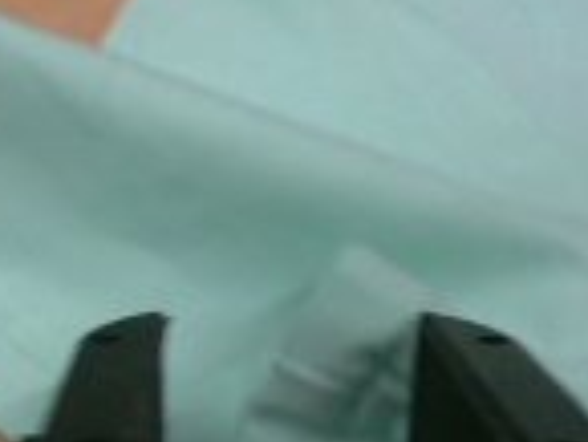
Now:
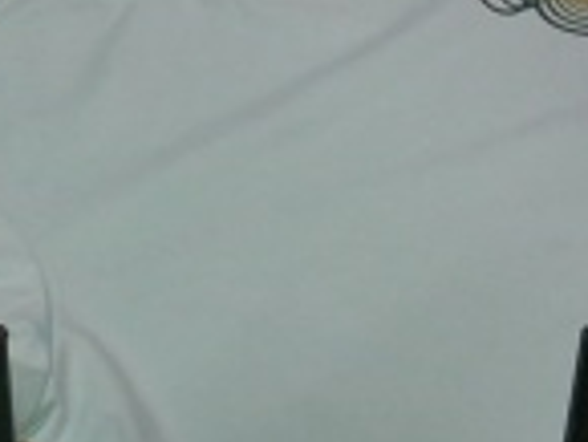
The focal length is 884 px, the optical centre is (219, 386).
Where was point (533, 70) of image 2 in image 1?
out of view
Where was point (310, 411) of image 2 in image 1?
out of view
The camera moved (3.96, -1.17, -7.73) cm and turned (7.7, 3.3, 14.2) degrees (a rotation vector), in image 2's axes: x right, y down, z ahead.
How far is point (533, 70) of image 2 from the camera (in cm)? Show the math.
Match in image 1: out of view, so can't triangulate
Estimated depth: about 27.1 cm
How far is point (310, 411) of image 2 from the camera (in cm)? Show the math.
Match in image 1: out of view, so can't triangulate
Estimated depth: about 21.4 cm
